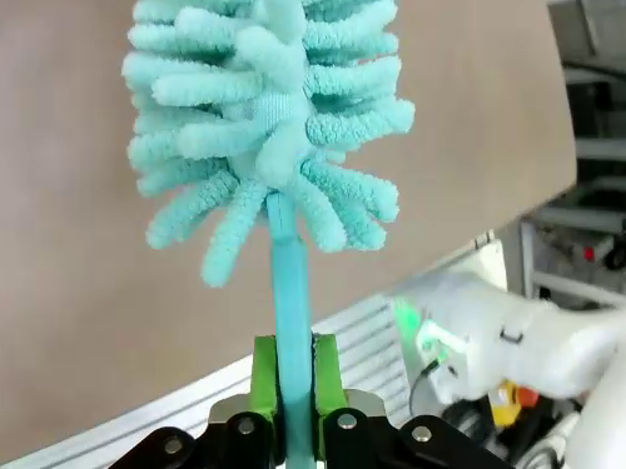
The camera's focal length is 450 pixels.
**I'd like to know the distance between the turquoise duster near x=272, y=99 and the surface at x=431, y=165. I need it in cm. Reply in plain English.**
The surface at x=431, y=165 lies at a distance from the turquoise duster near x=272, y=99 of about 39.0 centimetres.

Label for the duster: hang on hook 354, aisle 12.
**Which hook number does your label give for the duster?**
The label gives hook 354.

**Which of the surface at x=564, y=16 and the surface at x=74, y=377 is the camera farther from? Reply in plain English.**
Of the surface at x=564, y=16 and the surface at x=74, y=377, the more remote from the camera is the surface at x=564, y=16.

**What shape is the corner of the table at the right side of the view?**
The corner is rounded.

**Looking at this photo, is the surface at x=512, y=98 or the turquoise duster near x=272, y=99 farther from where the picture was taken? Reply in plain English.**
Comparing the surface at x=512, y=98 with the turquoise duster near x=272, y=99, the object at greater depth is the surface at x=512, y=98.

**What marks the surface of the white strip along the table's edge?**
It has long parallel grooves running along it.

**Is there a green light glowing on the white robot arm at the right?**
Yes, a green light is glowing on the white arm.

